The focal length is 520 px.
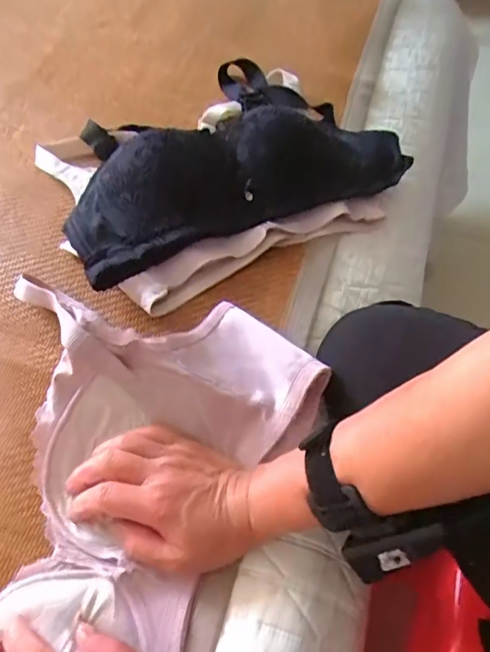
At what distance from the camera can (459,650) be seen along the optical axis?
0.382m

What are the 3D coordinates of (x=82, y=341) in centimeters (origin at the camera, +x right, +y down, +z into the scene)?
(-11.6, 1.1, 37.1)

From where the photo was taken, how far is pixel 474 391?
25.1 centimetres

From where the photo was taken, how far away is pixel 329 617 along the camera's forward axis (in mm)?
359

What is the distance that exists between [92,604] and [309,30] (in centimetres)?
71.1

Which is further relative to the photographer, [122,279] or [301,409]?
[122,279]

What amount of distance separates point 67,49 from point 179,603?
66.6cm

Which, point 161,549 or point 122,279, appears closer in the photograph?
point 161,549

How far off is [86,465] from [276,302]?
0.212 metres

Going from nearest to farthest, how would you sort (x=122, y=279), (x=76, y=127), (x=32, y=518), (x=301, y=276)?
(x=32, y=518) < (x=122, y=279) < (x=301, y=276) < (x=76, y=127)

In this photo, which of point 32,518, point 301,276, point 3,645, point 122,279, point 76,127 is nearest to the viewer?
point 3,645

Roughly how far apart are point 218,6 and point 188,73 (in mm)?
170

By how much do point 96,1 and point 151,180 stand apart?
0.427 m

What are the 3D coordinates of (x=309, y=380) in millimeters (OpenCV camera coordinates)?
(48, 40, 386)

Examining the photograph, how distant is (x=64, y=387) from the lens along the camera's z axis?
38.7 cm

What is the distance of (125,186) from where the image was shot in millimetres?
460

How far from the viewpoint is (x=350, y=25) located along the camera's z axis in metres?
0.706

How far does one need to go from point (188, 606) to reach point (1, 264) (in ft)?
1.087

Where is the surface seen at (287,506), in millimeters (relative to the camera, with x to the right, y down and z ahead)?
(27, 115, 330)

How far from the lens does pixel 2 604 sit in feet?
1.084

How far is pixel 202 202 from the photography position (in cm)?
47.5

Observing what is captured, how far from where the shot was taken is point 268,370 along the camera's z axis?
409 millimetres
